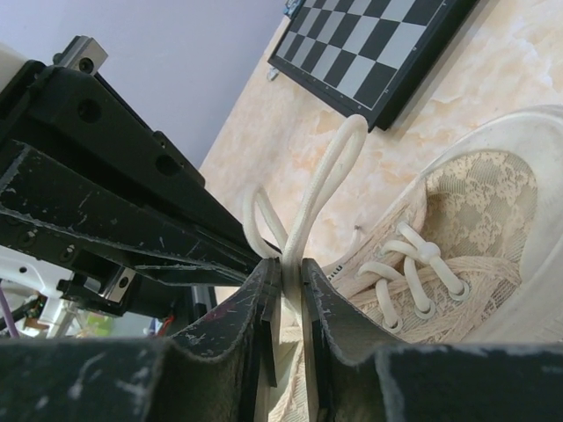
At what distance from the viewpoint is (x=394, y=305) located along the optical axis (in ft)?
0.55

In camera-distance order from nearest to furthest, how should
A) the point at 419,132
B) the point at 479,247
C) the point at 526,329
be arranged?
1. the point at 526,329
2. the point at 479,247
3. the point at 419,132

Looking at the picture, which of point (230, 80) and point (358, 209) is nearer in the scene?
point (358, 209)

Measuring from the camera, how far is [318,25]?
44.4 cm

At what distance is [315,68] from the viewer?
0.41 meters

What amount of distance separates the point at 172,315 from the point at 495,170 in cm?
47.2

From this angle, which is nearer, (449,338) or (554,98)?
(449,338)

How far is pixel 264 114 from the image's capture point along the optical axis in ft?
1.80

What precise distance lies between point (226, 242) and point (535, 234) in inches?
4.69

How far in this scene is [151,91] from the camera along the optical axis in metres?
0.70

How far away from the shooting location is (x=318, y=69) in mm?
405

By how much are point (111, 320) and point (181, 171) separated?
75.6 centimetres

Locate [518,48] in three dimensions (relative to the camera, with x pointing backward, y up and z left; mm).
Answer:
(-228, 101, -147)

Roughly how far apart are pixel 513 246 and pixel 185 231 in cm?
12.8

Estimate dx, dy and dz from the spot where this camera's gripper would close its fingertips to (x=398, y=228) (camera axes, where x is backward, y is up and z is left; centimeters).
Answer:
(-3.7, 1.3, -5.5)

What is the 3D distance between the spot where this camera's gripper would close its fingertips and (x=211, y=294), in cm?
35.8

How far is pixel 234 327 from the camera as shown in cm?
8.1

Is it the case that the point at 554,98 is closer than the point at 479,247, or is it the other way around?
the point at 479,247

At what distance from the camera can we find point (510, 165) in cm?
15.3

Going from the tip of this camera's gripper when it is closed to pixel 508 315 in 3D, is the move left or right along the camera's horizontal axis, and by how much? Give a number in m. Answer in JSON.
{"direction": "right", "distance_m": 0.085}

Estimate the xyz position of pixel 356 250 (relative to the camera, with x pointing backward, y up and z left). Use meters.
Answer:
(-0.212, -0.022, -0.042)

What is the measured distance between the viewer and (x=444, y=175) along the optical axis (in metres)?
0.18

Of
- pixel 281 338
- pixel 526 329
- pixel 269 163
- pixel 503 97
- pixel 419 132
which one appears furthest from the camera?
pixel 269 163

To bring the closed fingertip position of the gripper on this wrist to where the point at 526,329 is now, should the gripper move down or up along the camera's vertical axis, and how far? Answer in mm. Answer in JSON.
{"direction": "down", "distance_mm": 25}

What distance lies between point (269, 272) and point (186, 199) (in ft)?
0.17

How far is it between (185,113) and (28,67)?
621mm

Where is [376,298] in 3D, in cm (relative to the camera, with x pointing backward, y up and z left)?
(-17.2, -4.0, -4.4)
